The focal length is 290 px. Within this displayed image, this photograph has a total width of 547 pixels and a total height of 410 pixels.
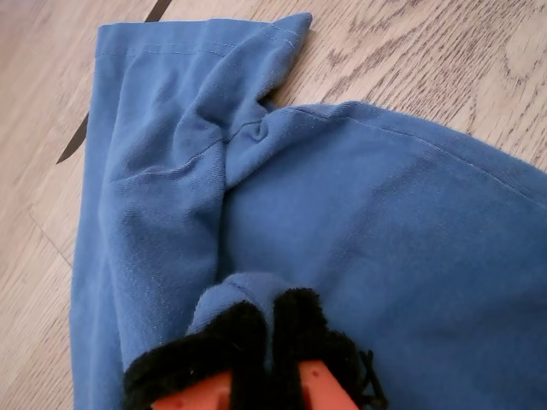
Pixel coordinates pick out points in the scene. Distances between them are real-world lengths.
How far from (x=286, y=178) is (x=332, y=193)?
0.03m

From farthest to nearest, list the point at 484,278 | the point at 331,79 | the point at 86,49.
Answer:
the point at 86,49 > the point at 331,79 > the point at 484,278

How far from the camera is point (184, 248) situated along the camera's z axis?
146 millimetres

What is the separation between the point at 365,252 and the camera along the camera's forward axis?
13.5 centimetres

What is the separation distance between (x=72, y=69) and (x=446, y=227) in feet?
0.95

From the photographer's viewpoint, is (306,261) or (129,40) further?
(129,40)

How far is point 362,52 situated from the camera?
0.505 ft

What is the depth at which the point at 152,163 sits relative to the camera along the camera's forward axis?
16.0 cm

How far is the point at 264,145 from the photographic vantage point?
149 mm

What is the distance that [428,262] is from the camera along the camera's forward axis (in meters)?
0.12

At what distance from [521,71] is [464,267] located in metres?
0.09

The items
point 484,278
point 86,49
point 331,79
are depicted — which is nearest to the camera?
point 484,278

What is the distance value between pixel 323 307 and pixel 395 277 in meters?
0.04

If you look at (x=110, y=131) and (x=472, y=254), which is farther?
(x=110, y=131)

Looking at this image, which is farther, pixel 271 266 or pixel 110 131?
pixel 110 131

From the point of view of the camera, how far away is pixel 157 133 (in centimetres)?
16.4

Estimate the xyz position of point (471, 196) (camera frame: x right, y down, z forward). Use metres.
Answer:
(0.094, -0.003, 0.122)

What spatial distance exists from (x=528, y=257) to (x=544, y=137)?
2.04 inches

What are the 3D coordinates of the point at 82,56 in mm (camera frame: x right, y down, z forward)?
(-139, -123, 242)

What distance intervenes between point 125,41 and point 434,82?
0.680ft

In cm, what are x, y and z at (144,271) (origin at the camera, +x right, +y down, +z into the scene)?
(-4.9, 3.1, 13.5)

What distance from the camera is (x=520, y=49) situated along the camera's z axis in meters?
0.13

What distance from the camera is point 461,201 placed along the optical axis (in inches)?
4.86
